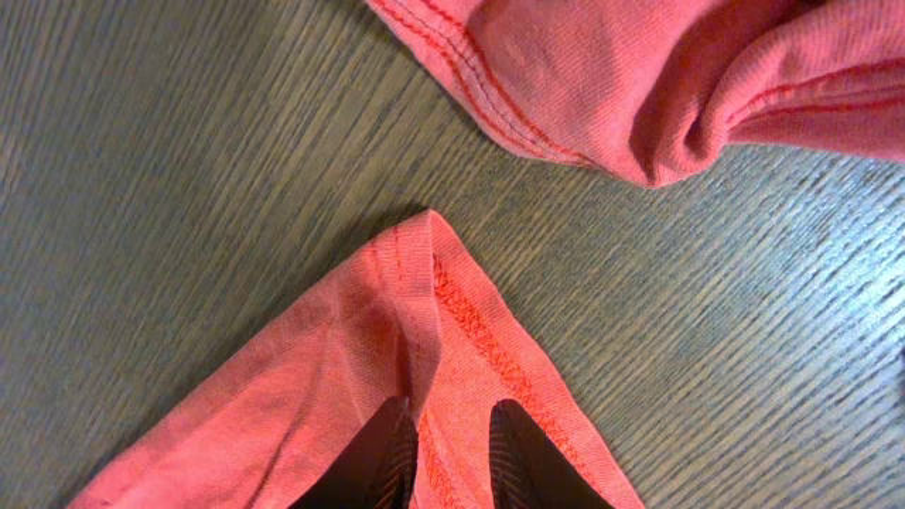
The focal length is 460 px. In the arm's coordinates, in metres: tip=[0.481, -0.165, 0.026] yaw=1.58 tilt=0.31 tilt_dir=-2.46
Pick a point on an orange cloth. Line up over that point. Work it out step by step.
Orange cloth: pixel (400, 330)
Going straight down, the gripper lands at: (468, 367)
Error right in the image ≈ -0.018 m
Error up in the image ≈ 0.009 m
Image right, in the arm's axes = (cos(yaw), sin(yaw)) = (cos(1.58), sin(1.58)) = (-0.009, 1.000)
Image up, in the arm's axes = (-sin(yaw), cos(yaw)) = (-1.000, -0.009)
Move = error right × image right + error up × image up = -0.018 × (-0.009, 1.000) + 0.009 × (-1.000, -0.009) = (-0.009, -0.018) m
Goal = tip + move = (0.481, -0.165) + (-0.009, -0.018) = (0.472, -0.183) m
Length of the move = √((-0.009)² + (-0.018)²) = 0.02012 m
Lined up already (within 0.02 m)? 0.02012 ≥ 0.02, so no
